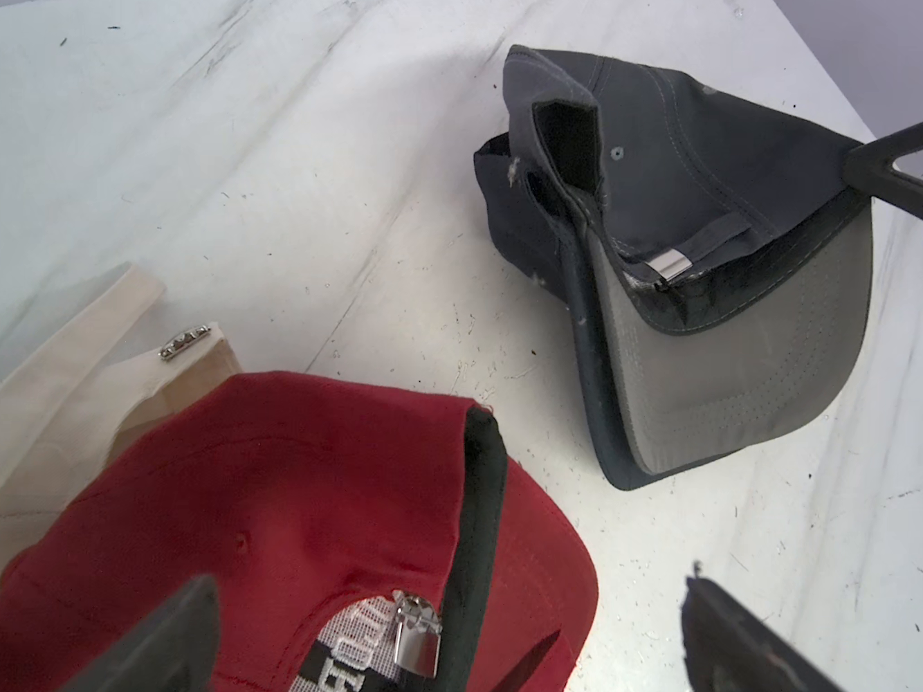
How far is the dark grey baseball cap at column 670, row 200 from me, looking through this camera? Measure in mm. -> Approximately 279 mm.
Find the left/right offset of the red cloth at column 297, row 485 relative to the tips of the gripper. Measure in mm. -> It comes to 58 mm left.
My fingers vs the dark grey baseball cap at column 670, row 200: how far apart, left to right? Measure in mm. -> 130 mm right.
how much the gripper must go left-right, up-down and front-back for touching the small metal buckle at column 182, row 341? Measure in mm. -> That's 112 mm left, 2 mm up and 109 mm forward.
Along the approach axis only, how far from the fingertips to the red cloth at column 297, row 485? Measure in mm. -> Roughly 70 mm ahead of the tips.
In the camera on the hand, the dark grey baseball cap at column 670, row 200 is how much up or down from the gripper center line? Measure in mm. -> Jog 34 mm up.
